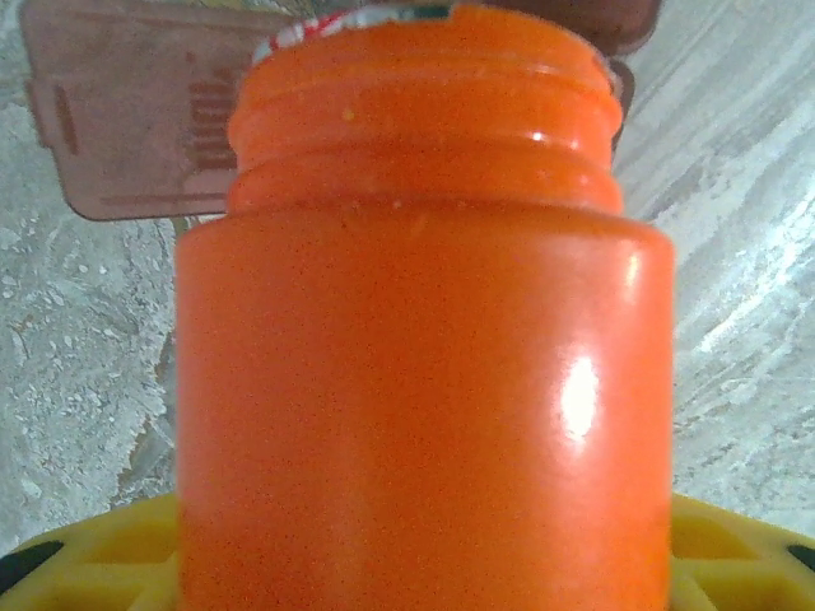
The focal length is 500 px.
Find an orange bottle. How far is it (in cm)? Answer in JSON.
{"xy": [425, 308], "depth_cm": 4.8}
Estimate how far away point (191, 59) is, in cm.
10.2
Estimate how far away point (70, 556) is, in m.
0.063
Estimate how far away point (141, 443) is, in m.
0.172
